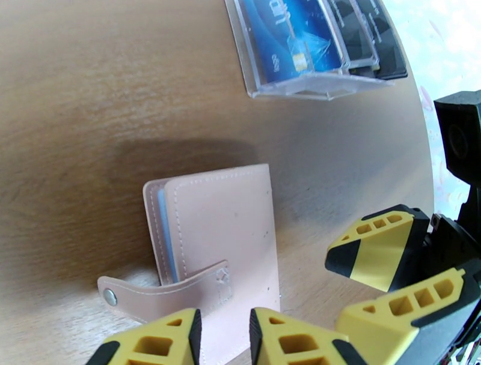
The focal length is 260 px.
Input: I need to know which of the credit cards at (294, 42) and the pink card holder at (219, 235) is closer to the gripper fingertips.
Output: The nearer one: the pink card holder.
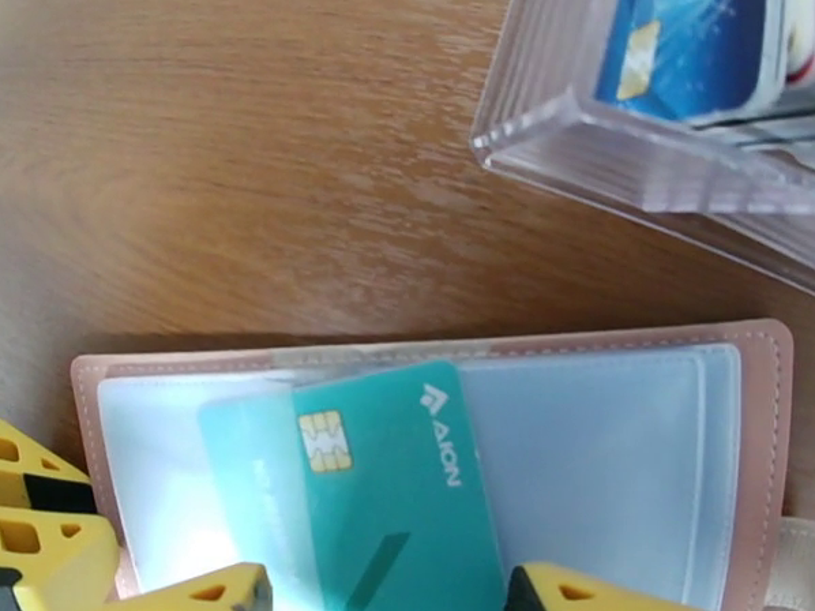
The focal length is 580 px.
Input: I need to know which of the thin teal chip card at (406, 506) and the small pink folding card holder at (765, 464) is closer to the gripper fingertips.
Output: The nearer one: the thin teal chip card.
